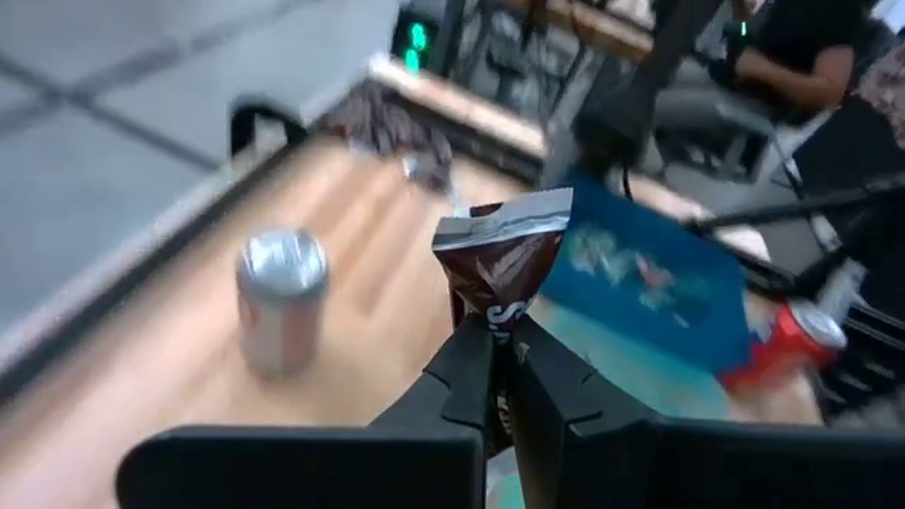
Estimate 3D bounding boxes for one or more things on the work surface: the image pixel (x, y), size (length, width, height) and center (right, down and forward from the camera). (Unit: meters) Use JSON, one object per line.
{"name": "silver soda can", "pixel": [282, 275], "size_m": [0.062, 0.057, 0.123], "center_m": [-0.135, 0.048, 0.360]}

